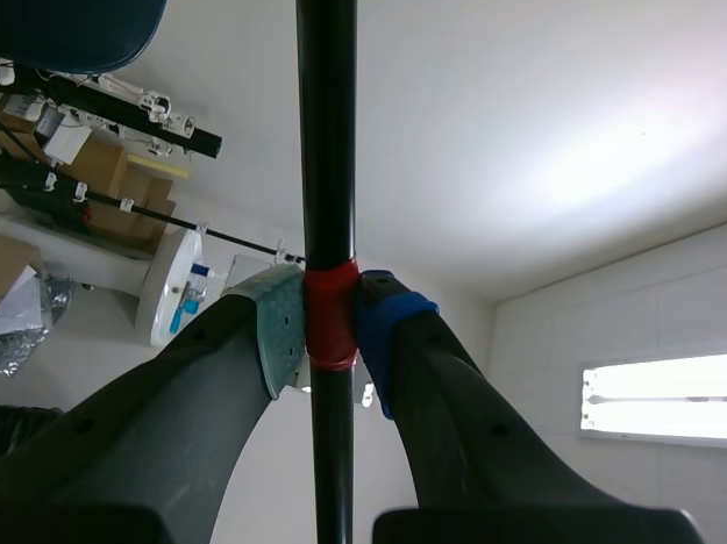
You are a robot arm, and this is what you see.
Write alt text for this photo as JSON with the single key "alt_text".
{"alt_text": "A robot gripper holds a black pole at a red band in a white-walled room, with cardboard boxes in the background."}
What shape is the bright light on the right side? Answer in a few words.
A long rectangle
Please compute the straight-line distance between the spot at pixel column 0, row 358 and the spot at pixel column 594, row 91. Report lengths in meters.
Somewhere around 2.27 metres.
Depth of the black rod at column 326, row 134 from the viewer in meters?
Estimated at 0.10 metres.
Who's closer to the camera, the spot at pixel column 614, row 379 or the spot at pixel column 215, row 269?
The spot at pixel column 614, row 379.
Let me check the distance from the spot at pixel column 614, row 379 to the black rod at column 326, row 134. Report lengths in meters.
Best guess: 2.13 metres.
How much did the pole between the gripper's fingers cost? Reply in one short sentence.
The photo doesn't show what the pole cost, so I can't tell.
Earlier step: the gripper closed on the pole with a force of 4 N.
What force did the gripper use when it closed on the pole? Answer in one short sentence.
The gripper closed on the pole with a force of 4 N.
